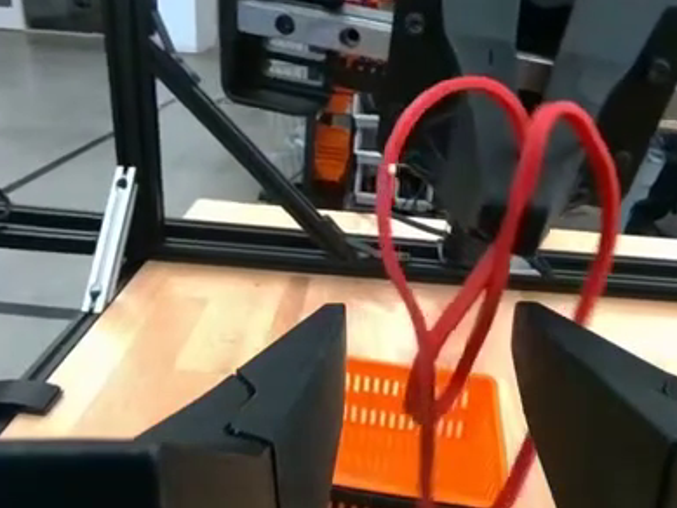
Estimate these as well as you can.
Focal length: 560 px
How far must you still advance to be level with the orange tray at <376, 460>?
0.213 metres in the pointing direction.
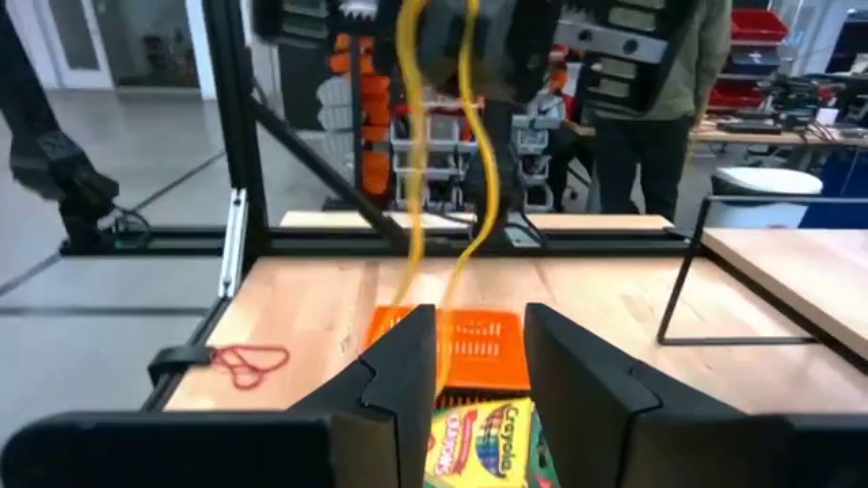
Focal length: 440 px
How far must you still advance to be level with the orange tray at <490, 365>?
0.257 metres in the pointing direction.
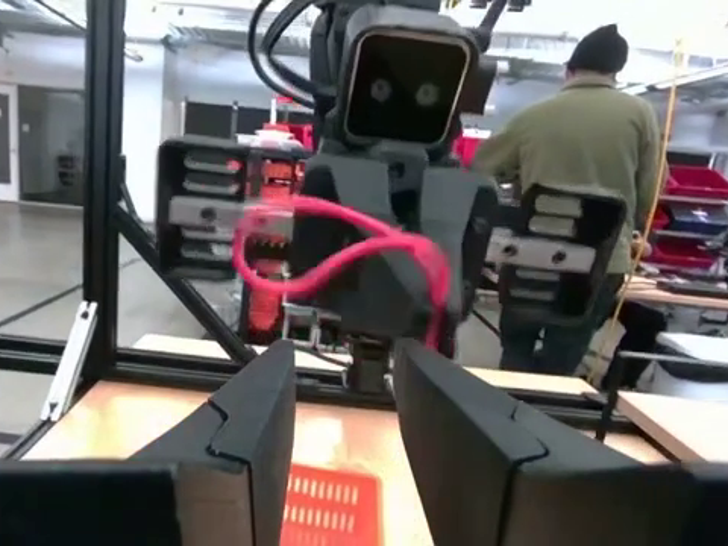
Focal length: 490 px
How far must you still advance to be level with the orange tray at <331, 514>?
0.219 metres in the pointing direction.
